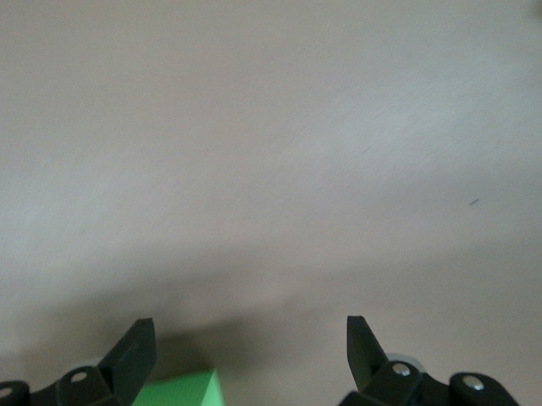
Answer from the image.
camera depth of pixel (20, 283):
26 centimeters
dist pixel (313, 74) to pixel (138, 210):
17 centimeters
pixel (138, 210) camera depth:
26 centimeters
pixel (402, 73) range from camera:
25 centimeters
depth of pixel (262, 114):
25 centimeters
